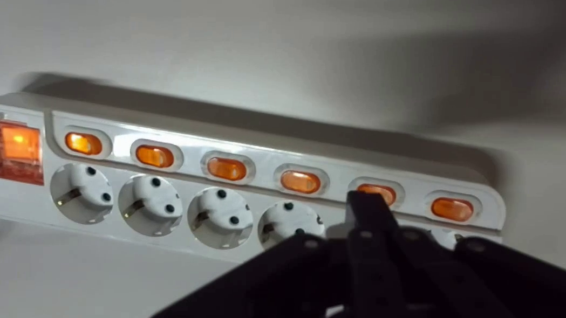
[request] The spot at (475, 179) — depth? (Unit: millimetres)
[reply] 212 mm
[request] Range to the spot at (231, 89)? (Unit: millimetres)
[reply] 243 mm
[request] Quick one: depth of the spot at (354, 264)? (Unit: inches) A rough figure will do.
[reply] 4 in
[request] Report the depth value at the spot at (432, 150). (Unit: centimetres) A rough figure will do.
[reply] 24 cm
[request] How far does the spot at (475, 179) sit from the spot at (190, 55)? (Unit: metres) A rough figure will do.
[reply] 0.18 m
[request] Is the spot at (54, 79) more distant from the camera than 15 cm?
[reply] yes
